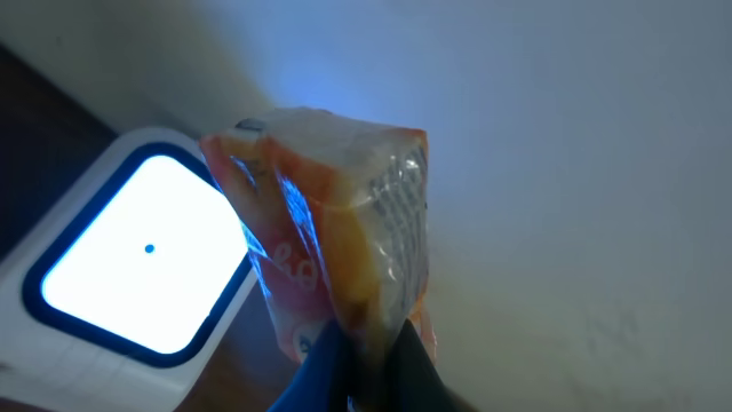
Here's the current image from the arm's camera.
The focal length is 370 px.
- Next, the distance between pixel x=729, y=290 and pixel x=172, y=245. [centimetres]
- 28.8 cm
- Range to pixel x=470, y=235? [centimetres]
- 22.2 cm
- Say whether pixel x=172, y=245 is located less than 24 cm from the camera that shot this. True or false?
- True
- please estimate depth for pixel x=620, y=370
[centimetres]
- 28.9 cm
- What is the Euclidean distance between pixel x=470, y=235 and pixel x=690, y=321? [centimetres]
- 14.6 cm
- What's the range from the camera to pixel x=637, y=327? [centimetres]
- 24.4 cm
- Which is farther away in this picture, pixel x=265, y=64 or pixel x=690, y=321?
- Pixel x=690, y=321
